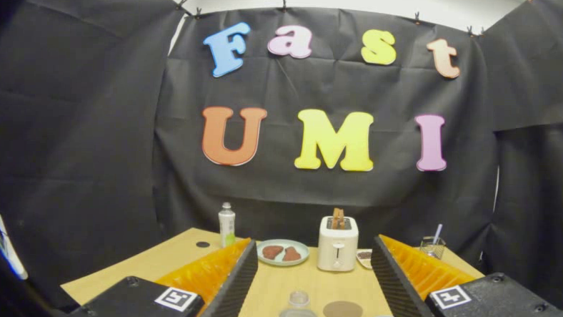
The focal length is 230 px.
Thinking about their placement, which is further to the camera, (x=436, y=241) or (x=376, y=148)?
(x=376, y=148)

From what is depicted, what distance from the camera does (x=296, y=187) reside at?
0.96 meters

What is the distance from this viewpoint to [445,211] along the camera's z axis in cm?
86.1

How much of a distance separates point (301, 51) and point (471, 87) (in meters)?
0.95

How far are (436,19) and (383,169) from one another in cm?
116.8

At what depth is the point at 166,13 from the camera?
888 mm

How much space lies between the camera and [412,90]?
0.93 m

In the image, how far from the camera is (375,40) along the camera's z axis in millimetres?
978

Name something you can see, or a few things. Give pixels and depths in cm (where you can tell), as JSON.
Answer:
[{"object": "white toaster", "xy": [339, 242], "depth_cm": 62.4}, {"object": "plate", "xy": [282, 252], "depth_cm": 77.4}, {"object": "glass", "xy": [433, 245]}, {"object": "round brown coaster", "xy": [342, 310], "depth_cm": 39.7}]

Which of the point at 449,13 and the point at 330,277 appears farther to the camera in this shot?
the point at 449,13

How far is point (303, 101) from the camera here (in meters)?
1.01

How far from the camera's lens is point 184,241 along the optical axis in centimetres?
77.0

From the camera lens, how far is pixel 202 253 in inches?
27.10

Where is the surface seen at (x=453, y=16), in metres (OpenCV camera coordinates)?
(1.086, -1.085, 0.897)

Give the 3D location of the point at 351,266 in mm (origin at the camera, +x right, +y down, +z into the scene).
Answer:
(206, 394, 626)

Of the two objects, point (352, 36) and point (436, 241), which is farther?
point (352, 36)

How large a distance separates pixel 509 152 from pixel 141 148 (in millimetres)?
1771

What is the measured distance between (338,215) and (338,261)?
203 mm
